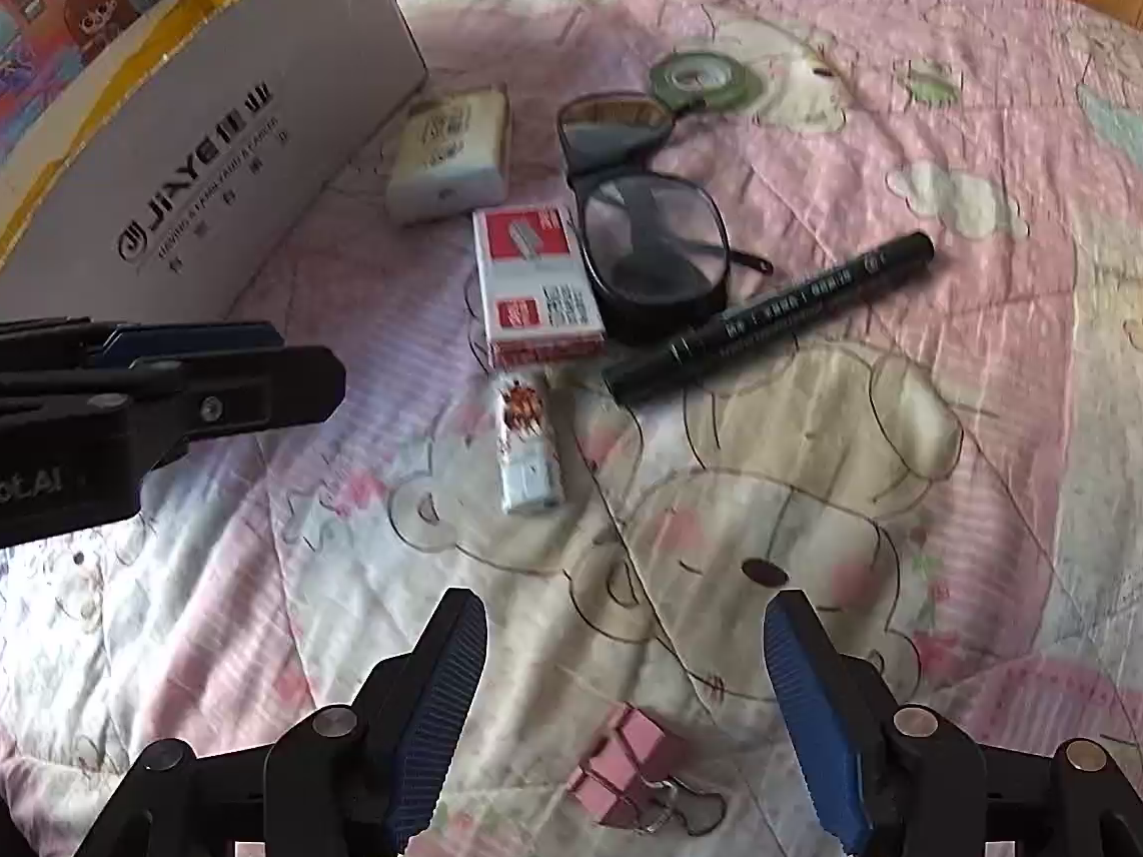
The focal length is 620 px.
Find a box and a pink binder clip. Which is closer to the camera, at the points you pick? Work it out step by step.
Box: at (536, 298), depth ≈ 20.1 cm
Pink binder clip: at (626, 782), depth ≈ 14.6 cm
Comparison: 14.6 < 20.1
Answer: pink binder clip
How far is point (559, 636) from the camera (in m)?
0.177
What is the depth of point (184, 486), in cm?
22.3
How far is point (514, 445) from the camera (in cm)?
19.6
